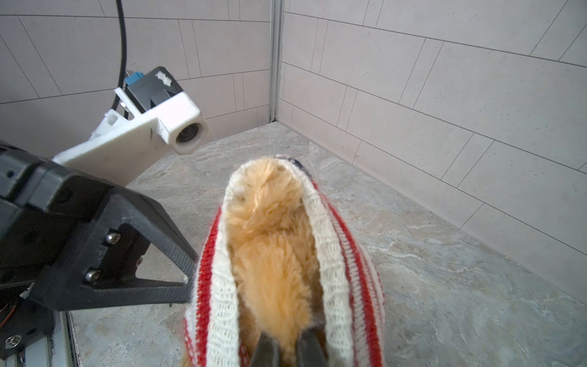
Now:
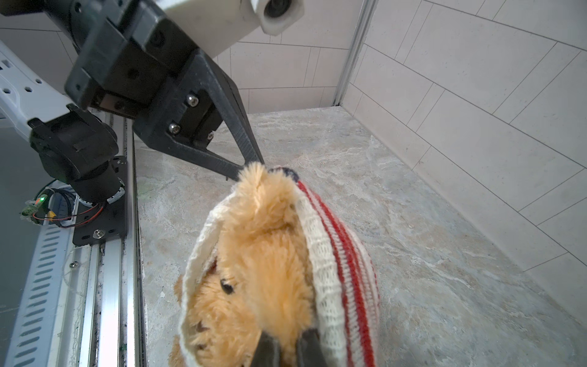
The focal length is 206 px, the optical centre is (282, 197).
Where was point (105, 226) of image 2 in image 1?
[22, 329]
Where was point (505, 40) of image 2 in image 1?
[389, 42]
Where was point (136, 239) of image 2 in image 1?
[67, 329]
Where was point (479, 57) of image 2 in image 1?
[375, 59]
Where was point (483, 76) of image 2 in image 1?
[382, 74]
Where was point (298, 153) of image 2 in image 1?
hidden
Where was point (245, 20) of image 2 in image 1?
moved
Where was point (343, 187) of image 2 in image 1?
hidden
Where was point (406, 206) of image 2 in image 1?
[353, 200]
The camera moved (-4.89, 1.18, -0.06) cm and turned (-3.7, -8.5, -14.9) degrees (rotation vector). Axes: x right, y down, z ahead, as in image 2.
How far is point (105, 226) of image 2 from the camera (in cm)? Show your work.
In image 1: (22, 329)
Lens distortion: small, but non-square pixels can throw off triangulation
Depth by eye: about 35.2 cm
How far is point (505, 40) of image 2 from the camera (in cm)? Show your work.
In image 1: (389, 42)
Lens distortion: small, but non-square pixels can throw off triangulation
Depth by eye: about 43.2 cm
